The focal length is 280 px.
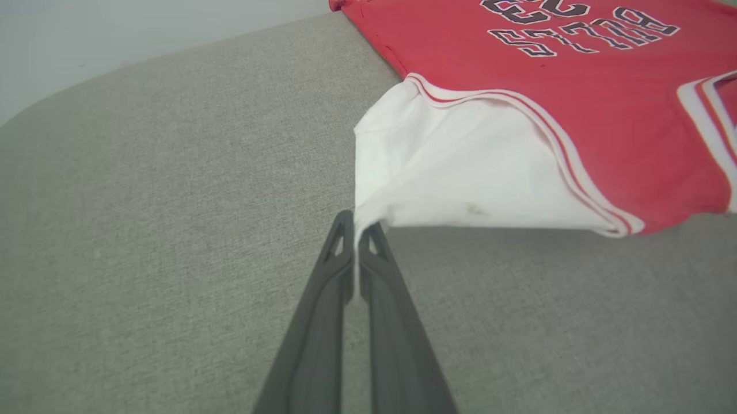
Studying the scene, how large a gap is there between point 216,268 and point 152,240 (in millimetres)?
53

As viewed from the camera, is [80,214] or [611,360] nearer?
[611,360]

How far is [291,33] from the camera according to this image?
31.0cm

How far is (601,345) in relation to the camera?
0.453ft

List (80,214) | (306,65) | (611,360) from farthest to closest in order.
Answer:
1. (306,65)
2. (80,214)
3. (611,360)

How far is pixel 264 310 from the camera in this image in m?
0.15

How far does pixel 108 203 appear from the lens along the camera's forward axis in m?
0.20

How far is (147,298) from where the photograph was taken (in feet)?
0.52

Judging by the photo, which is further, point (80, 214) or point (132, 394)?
point (80, 214)

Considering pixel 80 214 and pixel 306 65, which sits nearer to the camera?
pixel 80 214

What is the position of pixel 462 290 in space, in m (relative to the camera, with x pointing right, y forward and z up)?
(0.052, 0.152, -0.050)

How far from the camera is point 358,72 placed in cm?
25.0

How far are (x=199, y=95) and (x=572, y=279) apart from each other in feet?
1.05

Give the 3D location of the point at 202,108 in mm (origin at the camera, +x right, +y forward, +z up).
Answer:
(-143, 243, 79)

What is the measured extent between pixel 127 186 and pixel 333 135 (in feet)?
0.52

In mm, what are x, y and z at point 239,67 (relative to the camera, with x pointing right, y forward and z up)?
(-126, 277, 131)

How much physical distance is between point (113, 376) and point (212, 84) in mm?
239

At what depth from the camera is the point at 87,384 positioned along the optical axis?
14.0cm

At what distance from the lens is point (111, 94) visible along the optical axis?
28.0cm

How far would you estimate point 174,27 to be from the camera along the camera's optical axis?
449mm

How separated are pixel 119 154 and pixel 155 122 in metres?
0.04

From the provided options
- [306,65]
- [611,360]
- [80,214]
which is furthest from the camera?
[306,65]

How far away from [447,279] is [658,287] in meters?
0.12
